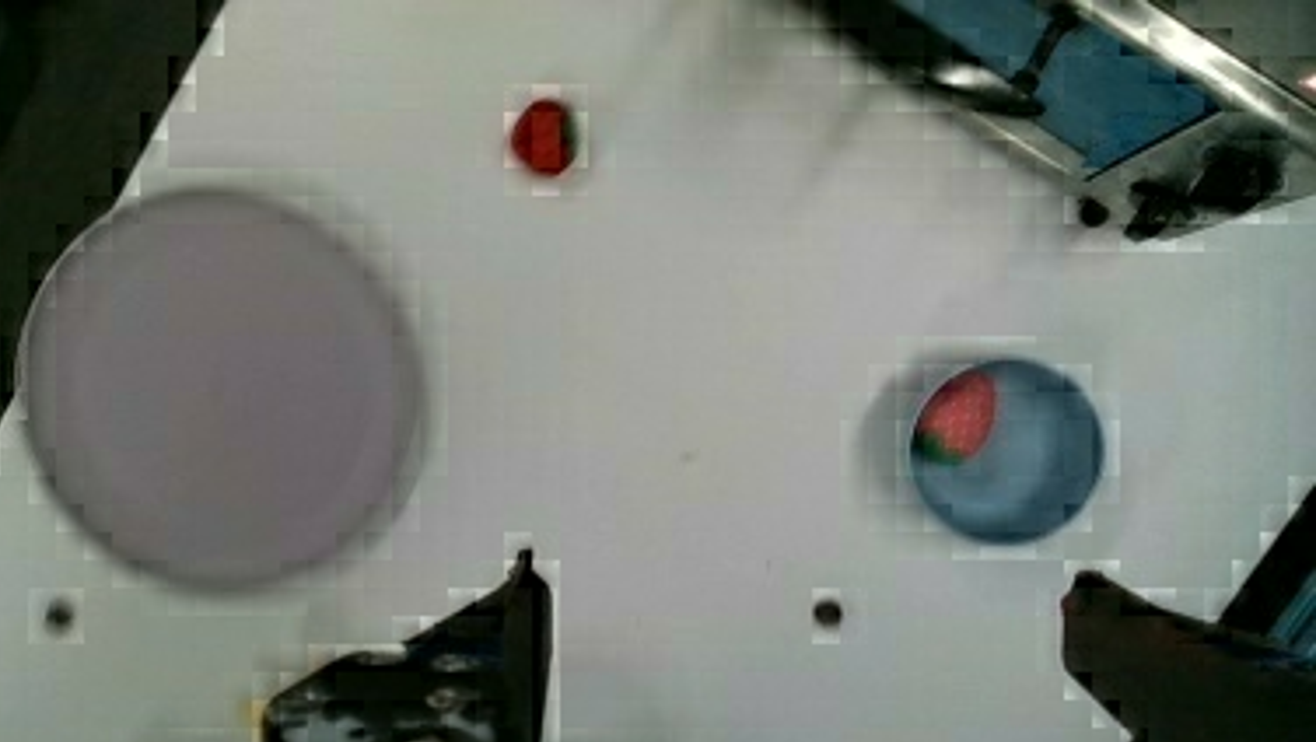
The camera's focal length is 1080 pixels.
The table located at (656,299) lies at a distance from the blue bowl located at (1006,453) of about 0.21 meters.
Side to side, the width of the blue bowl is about 0.10 meters.
